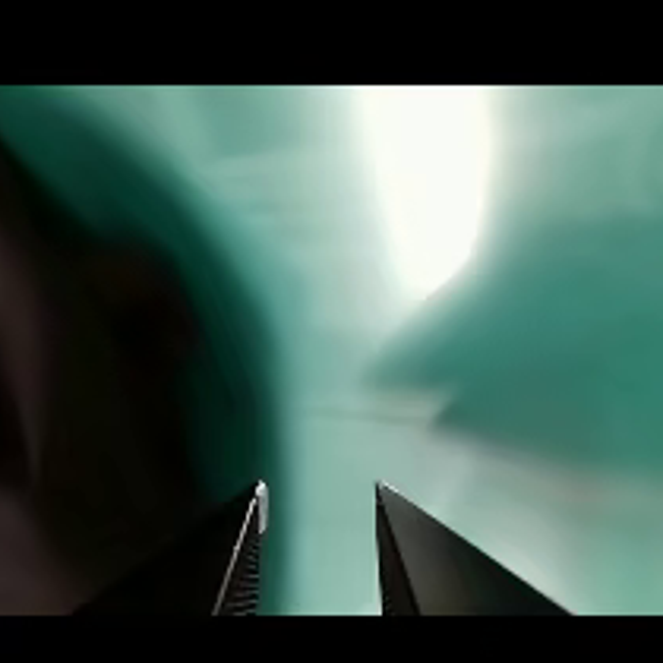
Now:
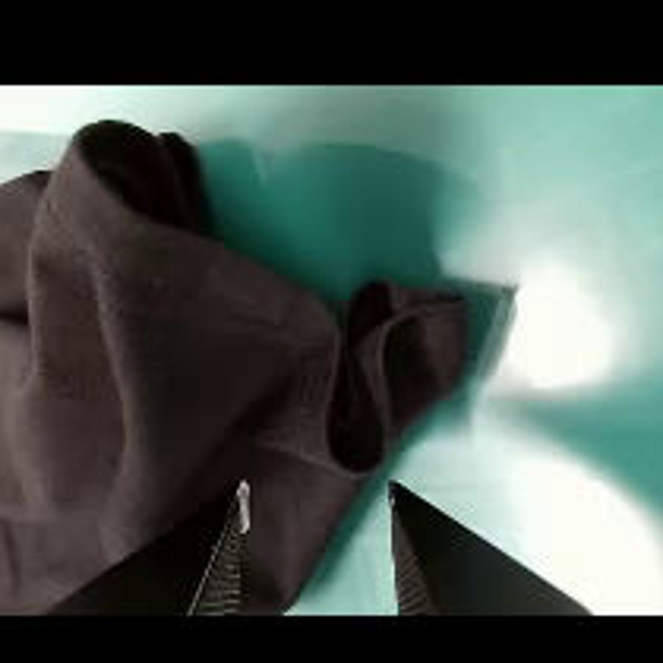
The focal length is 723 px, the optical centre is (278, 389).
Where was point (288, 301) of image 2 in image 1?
out of view
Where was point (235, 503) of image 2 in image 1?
on the gripper
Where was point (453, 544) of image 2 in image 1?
on the gripper
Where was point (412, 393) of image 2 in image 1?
out of view
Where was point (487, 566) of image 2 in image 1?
on the gripper
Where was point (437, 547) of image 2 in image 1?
on the gripper
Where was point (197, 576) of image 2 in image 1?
on the gripper
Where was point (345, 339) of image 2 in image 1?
out of view
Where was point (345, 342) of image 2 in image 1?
out of view
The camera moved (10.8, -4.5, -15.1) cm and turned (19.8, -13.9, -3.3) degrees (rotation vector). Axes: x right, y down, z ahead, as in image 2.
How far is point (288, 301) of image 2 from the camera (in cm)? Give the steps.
Match in image 1: out of view, so can't triangulate
Estimated depth ≈ 21.2 cm
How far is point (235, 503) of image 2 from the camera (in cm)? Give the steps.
Match in image 1: it moves with the camera, so can't triangulate
Estimated depth ≈ 15.3 cm
